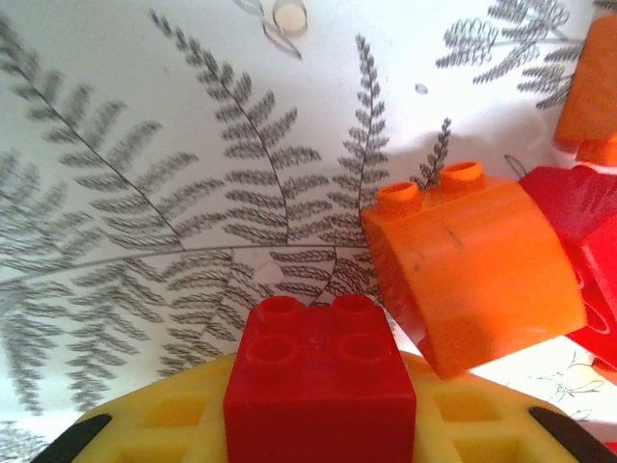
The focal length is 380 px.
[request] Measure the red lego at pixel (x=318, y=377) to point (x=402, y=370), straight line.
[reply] ~15 mm.
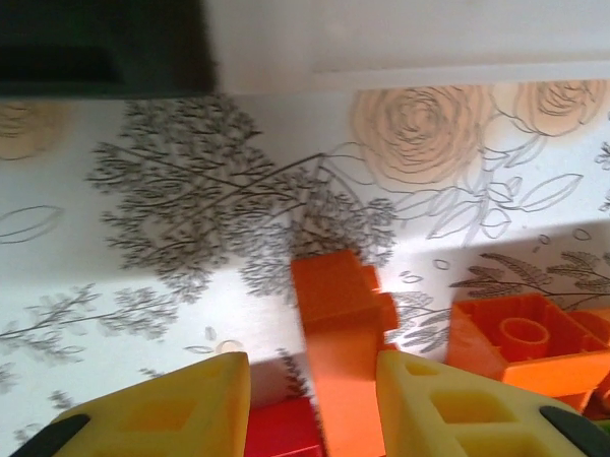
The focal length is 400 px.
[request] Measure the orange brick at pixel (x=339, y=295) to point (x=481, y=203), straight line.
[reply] ~55 mm.
